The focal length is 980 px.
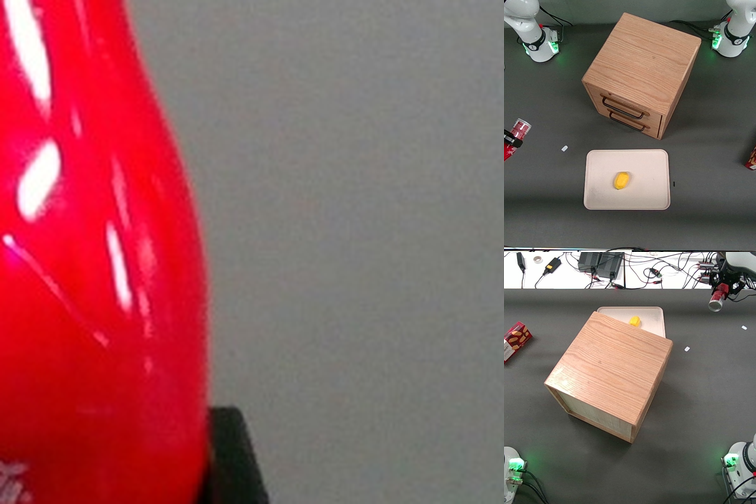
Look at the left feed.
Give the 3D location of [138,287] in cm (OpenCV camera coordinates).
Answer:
(-1.4, 0.4, 12.0)

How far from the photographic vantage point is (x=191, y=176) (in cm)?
48.4

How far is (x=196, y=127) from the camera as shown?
18.83 inches

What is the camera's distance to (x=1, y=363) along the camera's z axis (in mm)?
114

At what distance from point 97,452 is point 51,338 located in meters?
0.016

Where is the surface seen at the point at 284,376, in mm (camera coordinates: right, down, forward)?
(15, 62, 519)

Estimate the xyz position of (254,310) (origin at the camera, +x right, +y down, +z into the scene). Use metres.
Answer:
(0.000, 0.028, 0.507)

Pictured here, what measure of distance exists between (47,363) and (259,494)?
0.106 ft

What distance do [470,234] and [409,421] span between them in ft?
0.335

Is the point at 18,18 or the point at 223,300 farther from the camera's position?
the point at 223,300

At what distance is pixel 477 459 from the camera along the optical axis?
54.8cm

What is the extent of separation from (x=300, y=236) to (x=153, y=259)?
0.382m

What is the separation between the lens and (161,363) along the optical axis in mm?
124

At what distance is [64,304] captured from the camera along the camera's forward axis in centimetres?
11.4

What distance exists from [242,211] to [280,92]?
0.062m

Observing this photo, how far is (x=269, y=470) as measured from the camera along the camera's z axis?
0.531m

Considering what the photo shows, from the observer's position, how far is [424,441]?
541mm

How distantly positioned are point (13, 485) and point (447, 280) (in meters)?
0.420

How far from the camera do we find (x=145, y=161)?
0.394 ft
